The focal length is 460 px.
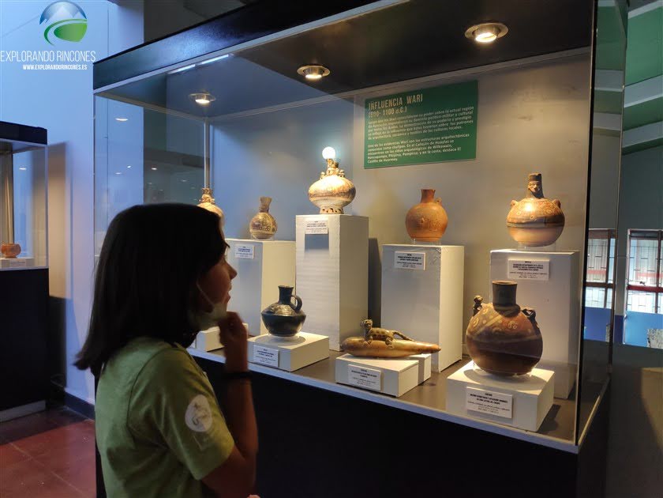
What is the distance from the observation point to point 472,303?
1.80 metres

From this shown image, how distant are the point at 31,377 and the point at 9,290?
645 mm

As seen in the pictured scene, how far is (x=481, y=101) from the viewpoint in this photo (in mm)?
1801

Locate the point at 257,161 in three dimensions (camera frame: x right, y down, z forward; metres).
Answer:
(-0.38, -0.45, 2.38)

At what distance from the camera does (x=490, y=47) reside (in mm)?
1606

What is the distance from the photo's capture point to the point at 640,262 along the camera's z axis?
2.04 m

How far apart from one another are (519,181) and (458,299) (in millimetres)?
502

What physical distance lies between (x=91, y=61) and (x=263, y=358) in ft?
8.85

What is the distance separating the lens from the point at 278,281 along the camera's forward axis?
2088mm

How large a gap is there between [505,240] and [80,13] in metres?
3.31

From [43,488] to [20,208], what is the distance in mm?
2109

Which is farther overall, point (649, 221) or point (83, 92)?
point (83, 92)

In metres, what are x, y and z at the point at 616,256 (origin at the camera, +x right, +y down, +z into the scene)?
(0.95, 0.02, 1.53)

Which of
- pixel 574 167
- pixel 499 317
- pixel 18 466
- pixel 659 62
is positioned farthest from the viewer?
pixel 18 466

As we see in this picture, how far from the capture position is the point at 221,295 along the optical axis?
1.01 m

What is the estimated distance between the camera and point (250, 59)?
1762 mm

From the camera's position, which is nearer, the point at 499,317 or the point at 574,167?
the point at 499,317

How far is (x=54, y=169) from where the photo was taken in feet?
11.4

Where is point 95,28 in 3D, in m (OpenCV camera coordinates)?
(-1.63, -1.52, 3.17)

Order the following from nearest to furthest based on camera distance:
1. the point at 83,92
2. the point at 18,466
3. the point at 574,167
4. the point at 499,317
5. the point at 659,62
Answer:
the point at 499,317
the point at 574,167
the point at 659,62
the point at 18,466
the point at 83,92

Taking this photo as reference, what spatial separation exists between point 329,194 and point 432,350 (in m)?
0.78

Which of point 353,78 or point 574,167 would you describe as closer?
point 574,167

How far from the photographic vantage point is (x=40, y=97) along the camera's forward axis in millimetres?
3594
